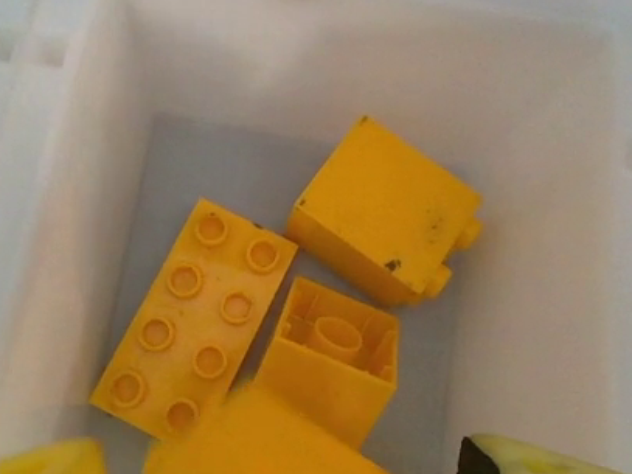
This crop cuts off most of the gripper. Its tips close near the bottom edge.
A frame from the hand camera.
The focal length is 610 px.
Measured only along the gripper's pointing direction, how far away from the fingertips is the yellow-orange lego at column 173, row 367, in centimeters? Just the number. 5.9
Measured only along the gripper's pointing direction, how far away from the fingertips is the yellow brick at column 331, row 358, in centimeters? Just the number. 4.7
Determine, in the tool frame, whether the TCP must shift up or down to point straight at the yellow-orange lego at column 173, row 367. down
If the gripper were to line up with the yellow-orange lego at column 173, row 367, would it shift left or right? left
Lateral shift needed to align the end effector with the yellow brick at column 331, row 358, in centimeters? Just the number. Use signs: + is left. -1.3
